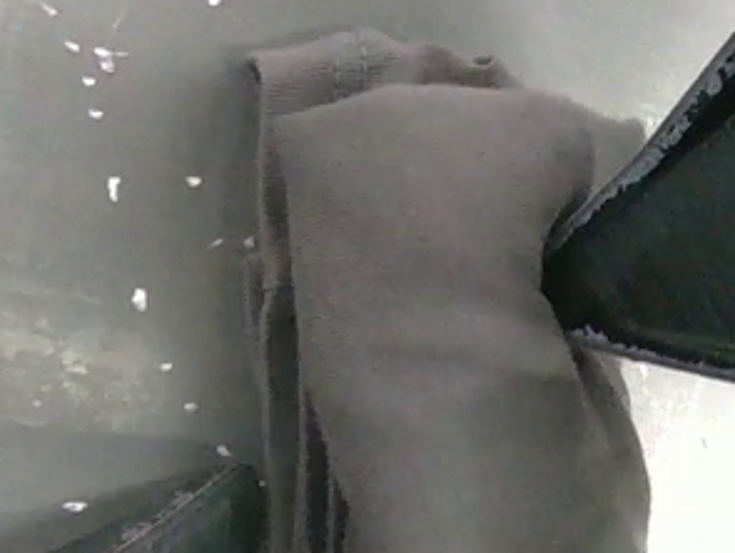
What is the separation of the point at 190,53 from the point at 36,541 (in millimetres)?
72

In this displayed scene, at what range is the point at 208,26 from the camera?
0.481 feet

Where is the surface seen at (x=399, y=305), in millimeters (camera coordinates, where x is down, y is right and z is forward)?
(4, 4, 124)

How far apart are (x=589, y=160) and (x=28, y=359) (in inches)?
3.18

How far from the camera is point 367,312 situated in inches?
4.92

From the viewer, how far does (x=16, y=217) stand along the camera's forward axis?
0.136 metres

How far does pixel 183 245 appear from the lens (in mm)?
147

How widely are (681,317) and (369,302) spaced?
39 millimetres

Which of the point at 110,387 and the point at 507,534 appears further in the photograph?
the point at 110,387

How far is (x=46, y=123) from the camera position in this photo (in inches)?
5.40

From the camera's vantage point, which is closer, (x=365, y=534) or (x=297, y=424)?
(x=365, y=534)

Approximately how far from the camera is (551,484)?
0.406ft

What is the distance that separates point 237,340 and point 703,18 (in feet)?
0.381

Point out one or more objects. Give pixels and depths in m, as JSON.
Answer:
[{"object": "underwear", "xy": [454, 514], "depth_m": 0.120}]

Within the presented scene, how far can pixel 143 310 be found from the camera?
14.5cm

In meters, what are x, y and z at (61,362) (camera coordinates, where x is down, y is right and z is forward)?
(0.012, -0.041, 0.140)

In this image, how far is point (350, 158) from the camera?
126mm
